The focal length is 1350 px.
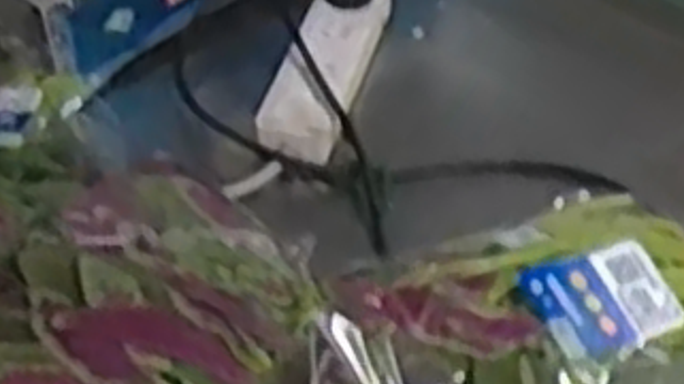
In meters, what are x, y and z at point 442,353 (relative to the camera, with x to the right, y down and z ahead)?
(0.053, 0.084, 0.712)

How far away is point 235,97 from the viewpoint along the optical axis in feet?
3.460

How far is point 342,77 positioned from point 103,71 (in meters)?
0.175

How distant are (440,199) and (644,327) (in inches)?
7.68

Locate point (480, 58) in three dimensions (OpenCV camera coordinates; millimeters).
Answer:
(119, -115, 1158)

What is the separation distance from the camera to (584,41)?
1305 millimetres

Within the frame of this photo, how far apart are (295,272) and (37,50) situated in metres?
0.365

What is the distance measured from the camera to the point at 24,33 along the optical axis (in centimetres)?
96.4

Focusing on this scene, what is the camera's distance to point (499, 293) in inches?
30.70

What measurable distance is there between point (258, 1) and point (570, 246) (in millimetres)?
393

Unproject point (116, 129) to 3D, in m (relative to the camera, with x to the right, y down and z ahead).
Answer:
(-0.168, -0.047, 1.012)

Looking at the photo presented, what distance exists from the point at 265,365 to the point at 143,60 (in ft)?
1.384

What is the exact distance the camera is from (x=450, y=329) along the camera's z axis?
733 mm

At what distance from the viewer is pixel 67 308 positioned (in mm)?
612

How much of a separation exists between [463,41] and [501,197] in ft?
0.809

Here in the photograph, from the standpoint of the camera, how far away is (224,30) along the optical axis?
1.063 meters

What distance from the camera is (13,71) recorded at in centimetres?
95.5

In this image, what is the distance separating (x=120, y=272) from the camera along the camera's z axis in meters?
0.633
